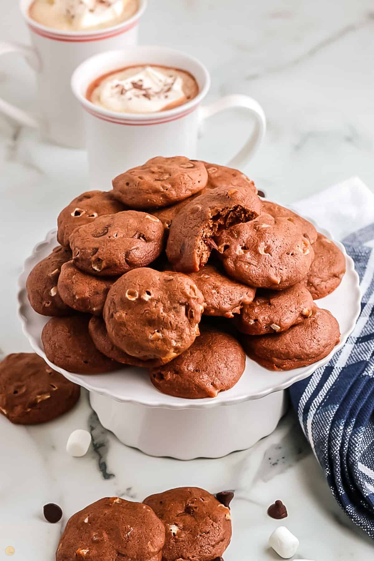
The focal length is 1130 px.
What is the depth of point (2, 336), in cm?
83.2
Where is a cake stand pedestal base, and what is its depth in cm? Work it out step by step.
Position in the image: (190, 426)
Edge pixels: (103, 426), (276, 424)
Apparent size = sqrt((276 - 103)^2 + (426 - 424)^2) = 173 px
Real size: about 11.4 cm
Depth = focal length * real size / apparent size = 1130 * 11.4 / 173 = 74.5 cm
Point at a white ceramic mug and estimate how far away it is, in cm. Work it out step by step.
Position in the image: (152, 128)
Edge pixels: (84, 119), (263, 112)
Apparent size = sqrt((263 - 84)^2 + (119 - 112)^2) = 179 px
Real size: about 14.1 cm
Depth = focal length * real size / apparent size = 1130 * 14.1 / 179 = 89.0 cm
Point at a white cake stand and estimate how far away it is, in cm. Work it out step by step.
Position in the image: (184, 415)
Edge pixels: (49, 364), (343, 342)
Apparent size = sqrt((343 - 49)^2 + (364 - 342)^2) = 295 px
Real size: about 19.2 cm
Depth = focal length * real size / apparent size = 1130 * 19.2 / 295 = 73.5 cm
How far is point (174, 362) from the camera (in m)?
0.666
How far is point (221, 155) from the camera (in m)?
1.014
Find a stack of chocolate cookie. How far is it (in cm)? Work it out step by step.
Position in the image: (184, 280)
Edge pixels: (29, 275), (336, 284)
Apparent size = sqrt((336 - 29)^2 + (284 - 275)^2) = 307 px
Real size: about 18.4 cm
Depth = focal length * real size / apparent size = 1130 * 18.4 / 307 = 67.7 cm
